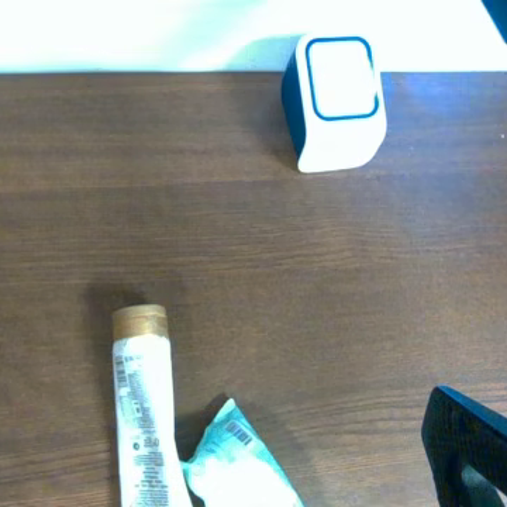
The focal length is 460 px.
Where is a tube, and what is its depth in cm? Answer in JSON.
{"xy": [151, 478], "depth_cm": 34.8}
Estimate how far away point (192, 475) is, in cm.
35.5
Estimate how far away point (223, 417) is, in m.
0.397
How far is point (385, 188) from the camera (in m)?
0.515
